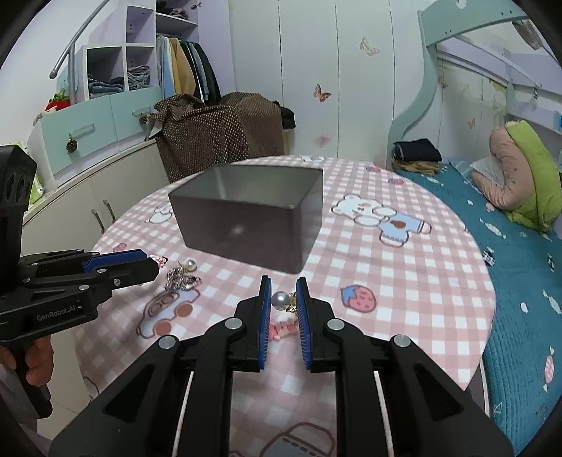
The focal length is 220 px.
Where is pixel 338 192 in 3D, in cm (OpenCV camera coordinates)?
(8.9, -5.7, 32.6)

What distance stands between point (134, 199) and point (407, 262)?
99.8cm

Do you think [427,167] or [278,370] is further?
[427,167]

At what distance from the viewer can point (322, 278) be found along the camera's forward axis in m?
0.186

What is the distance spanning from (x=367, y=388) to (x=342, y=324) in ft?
0.105

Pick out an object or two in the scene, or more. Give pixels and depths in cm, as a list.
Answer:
- small pink bow-like charm [283, 329]: 14.2 cm
- grey pearl [280, 301]: 12.2 cm

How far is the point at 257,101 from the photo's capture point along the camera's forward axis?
969 millimetres

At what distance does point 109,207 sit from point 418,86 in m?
1.909

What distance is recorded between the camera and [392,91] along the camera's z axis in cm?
112.4

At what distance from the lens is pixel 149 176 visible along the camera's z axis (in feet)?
2.877

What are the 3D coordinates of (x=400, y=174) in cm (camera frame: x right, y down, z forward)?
(72.5, -33.0, 114.7)

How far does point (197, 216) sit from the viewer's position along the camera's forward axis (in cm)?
19.9

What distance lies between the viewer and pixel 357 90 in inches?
47.00

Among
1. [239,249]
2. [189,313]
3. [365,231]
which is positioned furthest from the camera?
[365,231]

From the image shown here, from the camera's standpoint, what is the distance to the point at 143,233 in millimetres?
271

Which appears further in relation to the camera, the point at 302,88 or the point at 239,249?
the point at 302,88

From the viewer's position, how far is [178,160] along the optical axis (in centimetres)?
95.0

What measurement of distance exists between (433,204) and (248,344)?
0.336m
